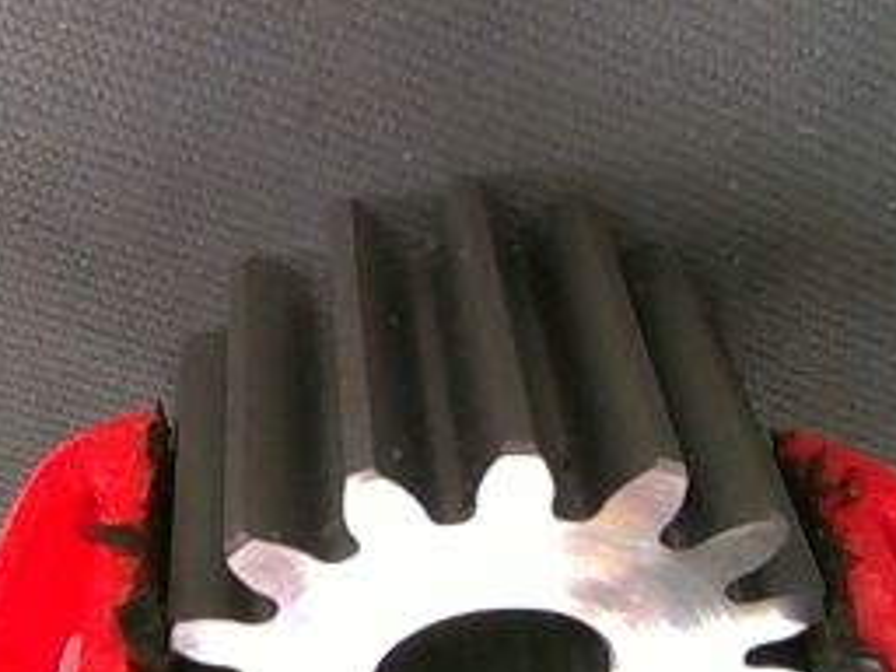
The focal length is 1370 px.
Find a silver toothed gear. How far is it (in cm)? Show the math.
Pixel: (495, 561)
Endpoints: (174, 515), (797, 529)
Span in pixels = √((797 - 174)² + (529 - 515)²) = 623 px
True span ≈ 3.7 cm
Depth = focal length × true span / span in pixels = 1370 × 3.7 / 623 = 8.1 cm
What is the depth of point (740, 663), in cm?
8.2
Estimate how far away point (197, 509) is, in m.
0.084
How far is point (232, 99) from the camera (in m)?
0.090
